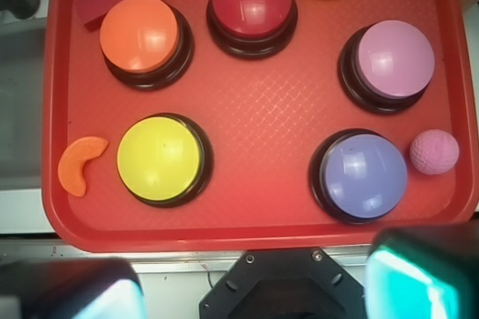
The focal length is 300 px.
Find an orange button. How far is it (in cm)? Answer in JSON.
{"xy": [139, 35], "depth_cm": 25.3}
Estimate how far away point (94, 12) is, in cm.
27.3
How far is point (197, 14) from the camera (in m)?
0.290
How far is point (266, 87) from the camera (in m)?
0.287
